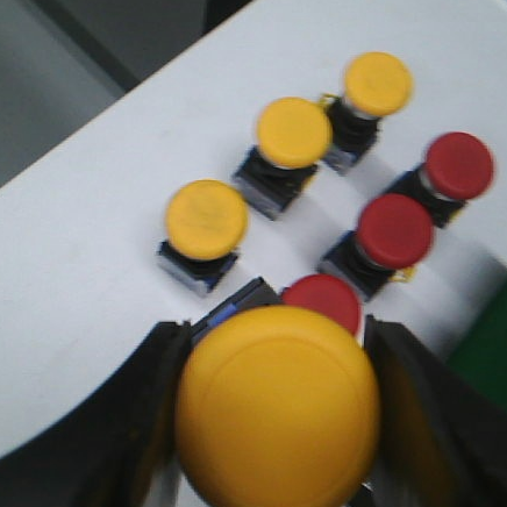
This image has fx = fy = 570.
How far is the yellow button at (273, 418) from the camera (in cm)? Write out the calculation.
Real size ≈ 3.7 cm
Endpoints: (176, 418), (378, 418)
Apparent size = 378 − 176 = 202 px
Depth = focal length × real size ÷ apparent size = 570 × 3.7 ÷ 202 = 10.4 cm
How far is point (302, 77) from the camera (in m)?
0.377
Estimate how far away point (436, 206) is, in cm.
30.7
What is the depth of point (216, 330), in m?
0.111
